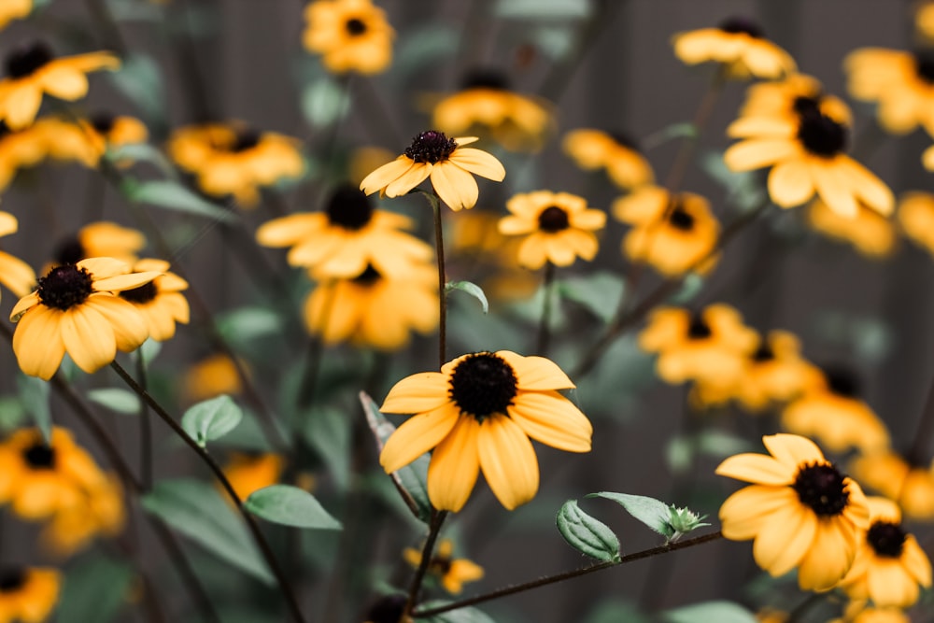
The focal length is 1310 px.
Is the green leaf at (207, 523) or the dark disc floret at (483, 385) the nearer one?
The dark disc floret.
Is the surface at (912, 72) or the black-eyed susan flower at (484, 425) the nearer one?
The black-eyed susan flower at (484, 425).
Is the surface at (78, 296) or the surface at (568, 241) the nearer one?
The surface at (78, 296).
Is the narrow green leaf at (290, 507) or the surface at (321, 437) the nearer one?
The narrow green leaf at (290, 507).
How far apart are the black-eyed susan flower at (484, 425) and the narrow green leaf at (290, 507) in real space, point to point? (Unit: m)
0.060m.
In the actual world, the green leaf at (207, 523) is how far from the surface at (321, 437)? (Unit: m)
0.060m.
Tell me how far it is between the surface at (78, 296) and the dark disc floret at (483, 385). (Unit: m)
0.097m.
